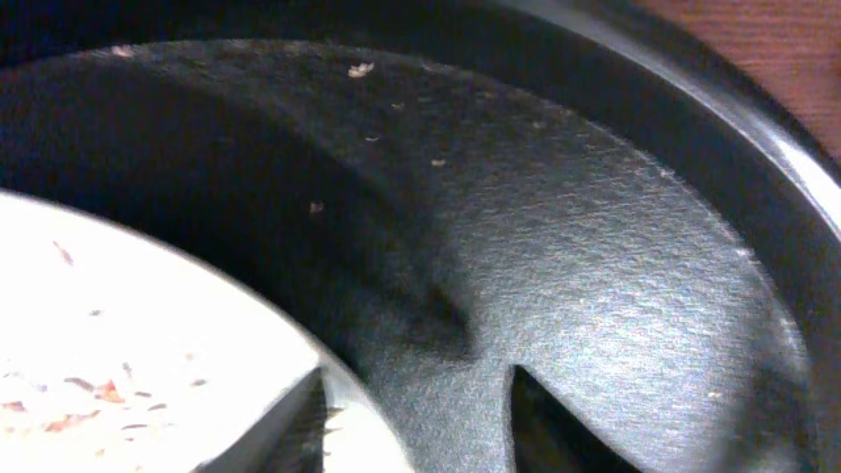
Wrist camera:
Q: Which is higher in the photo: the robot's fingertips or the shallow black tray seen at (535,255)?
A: In the photo, the shallow black tray seen at (535,255) appears higher than the robot's fingertips.
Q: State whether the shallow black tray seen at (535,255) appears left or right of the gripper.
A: right
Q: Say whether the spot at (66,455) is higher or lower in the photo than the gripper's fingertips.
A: The spot at (66,455) is lower in the photo.
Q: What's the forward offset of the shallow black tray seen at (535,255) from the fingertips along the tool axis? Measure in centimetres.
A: 1.8 cm ahead.
